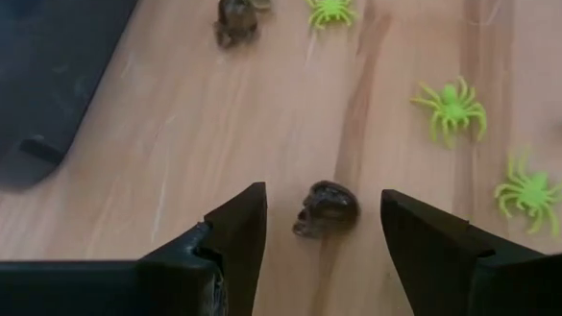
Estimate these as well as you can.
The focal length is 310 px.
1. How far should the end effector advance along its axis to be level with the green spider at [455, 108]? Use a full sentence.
The axial distance from the jaws to the green spider at [455, 108] is 3.4 centimetres.
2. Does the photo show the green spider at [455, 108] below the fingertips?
No.
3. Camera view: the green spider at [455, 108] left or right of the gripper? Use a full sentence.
Compared with the jaws, the green spider at [455, 108] is off to the right.
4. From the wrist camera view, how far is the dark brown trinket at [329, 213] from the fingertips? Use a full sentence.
The gap from the gripper tips to the dark brown trinket at [329, 213] is around 0.6 centimetres.
